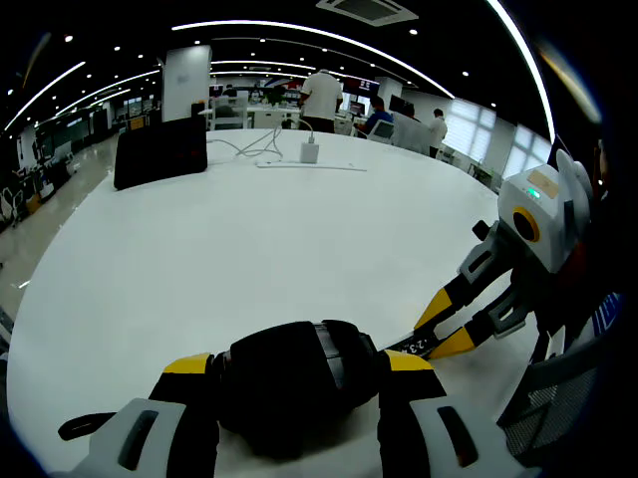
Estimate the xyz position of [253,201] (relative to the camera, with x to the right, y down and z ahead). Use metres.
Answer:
(-0.078, -0.070, 0.294)

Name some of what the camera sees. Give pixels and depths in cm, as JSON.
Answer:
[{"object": "black tape measure case", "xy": [299, 394], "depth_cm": 6.3}]

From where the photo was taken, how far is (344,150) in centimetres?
60.3

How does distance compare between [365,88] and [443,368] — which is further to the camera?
[365,88]

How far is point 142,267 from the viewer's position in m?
0.18

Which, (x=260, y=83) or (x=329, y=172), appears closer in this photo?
(x=329, y=172)

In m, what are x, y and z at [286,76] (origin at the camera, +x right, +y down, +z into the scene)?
(-0.569, -4.680, 4.250)

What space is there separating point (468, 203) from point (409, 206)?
298 mm

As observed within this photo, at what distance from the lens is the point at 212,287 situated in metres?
0.18

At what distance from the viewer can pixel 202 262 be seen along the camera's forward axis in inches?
7.84

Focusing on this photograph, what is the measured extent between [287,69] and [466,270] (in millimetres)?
6335

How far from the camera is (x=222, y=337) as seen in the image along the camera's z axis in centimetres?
14.7

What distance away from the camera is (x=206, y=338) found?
143 millimetres

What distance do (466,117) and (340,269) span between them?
6053 mm

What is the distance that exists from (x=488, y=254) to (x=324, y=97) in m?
2.37

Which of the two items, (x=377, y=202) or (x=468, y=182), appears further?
(x=468, y=182)

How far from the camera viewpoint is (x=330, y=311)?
0.18 meters

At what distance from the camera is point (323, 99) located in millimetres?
1856
